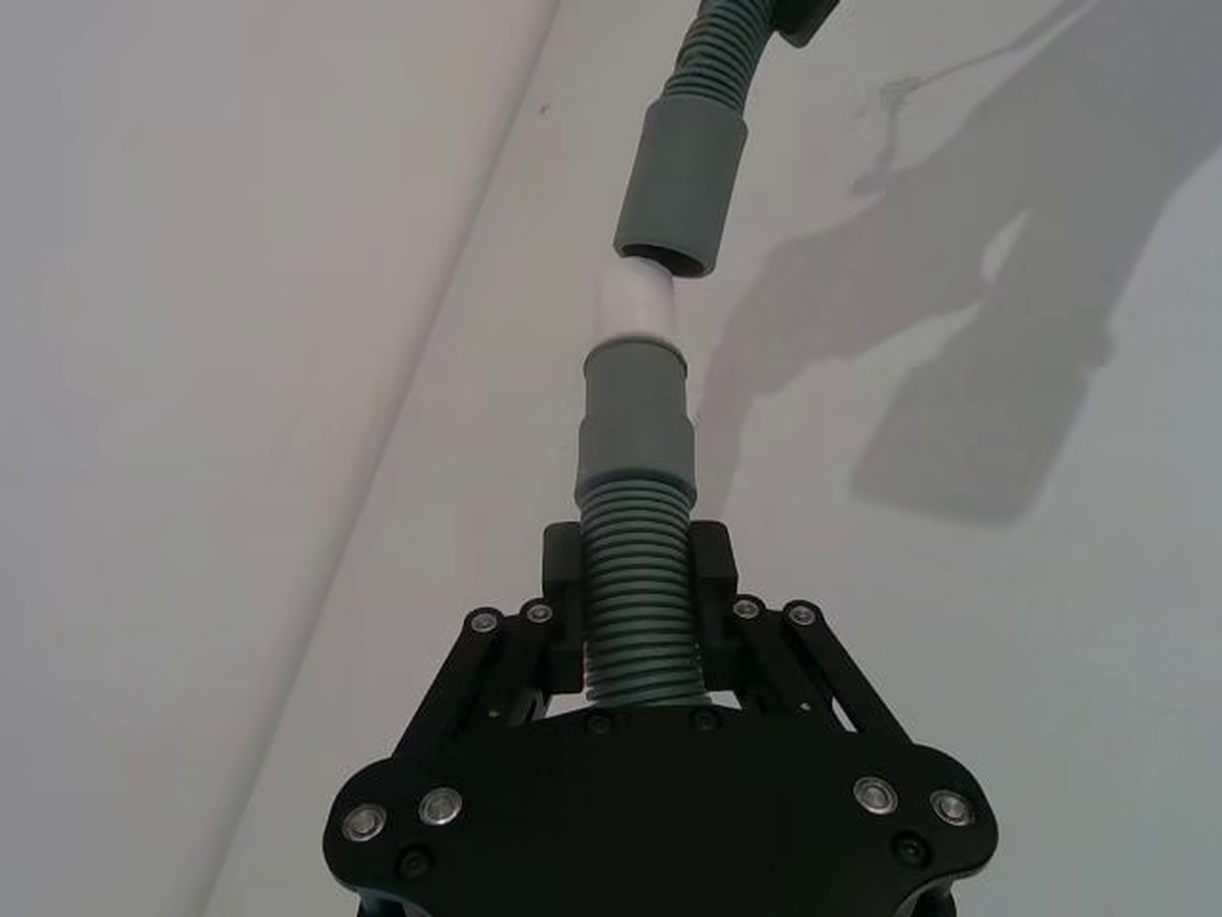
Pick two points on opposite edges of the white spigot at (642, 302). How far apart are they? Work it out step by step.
Physical span ≈ 1.7 cm
Edges: (600, 300), (674, 304)
Span in the image = sqrt((674 - 600)^2 + (304 - 300)^2) = 74 px
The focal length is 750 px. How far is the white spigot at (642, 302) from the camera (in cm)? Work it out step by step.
Distance from the camera = focal length * physical span / span in the image = 750 * 1.7 / 74 = 17.2 cm
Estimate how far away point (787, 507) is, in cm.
26.1
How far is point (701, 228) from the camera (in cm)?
17.2
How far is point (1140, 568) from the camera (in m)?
0.196
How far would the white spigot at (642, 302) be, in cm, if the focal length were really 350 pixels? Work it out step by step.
Distance from the camera = focal length * physical span / span in the image = 350 * 1.7 / 74 = 8.0 cm
